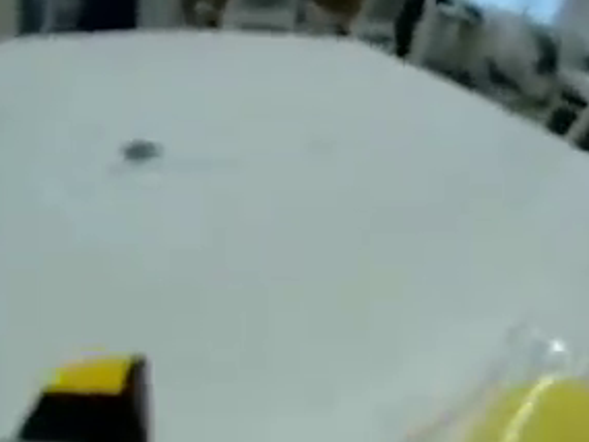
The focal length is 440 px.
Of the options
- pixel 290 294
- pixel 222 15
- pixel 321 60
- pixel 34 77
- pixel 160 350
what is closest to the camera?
pixel 160 350

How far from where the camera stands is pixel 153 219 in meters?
0.330

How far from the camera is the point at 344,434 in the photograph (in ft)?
0.671

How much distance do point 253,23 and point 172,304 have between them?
2453mm

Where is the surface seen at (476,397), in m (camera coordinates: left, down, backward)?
(-0.101, 0.108, -0.226)

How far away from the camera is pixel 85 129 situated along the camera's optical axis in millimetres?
433

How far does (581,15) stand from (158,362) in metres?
4.635

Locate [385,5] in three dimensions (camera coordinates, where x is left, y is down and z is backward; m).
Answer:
(-0.603, -1.531, -2.761)

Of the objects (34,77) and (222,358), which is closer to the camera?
(222,358)

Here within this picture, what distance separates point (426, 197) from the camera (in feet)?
1.385

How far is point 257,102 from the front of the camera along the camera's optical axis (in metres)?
0.574

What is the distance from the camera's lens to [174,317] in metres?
0.256

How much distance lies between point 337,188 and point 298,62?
0.467 m

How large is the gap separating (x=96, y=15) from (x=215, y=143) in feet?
7.466

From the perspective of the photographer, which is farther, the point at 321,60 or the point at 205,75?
the point at 321,60

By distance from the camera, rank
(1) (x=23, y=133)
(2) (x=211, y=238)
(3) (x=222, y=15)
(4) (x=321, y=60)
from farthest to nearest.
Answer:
(3) (x=222, y=15) → (4) (x=321, y=60) → (1) (x=23, y=133) → (2) (x=211, y=238)

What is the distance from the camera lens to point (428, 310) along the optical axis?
11.30 inches

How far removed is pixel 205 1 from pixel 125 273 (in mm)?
2761

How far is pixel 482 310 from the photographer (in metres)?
0.290

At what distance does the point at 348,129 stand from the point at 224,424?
16.48 inches

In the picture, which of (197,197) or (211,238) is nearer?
(211,238)

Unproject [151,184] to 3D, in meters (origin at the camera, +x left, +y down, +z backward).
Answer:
(0.127, -0.028, -0.370)

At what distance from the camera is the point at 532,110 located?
11.445 ft
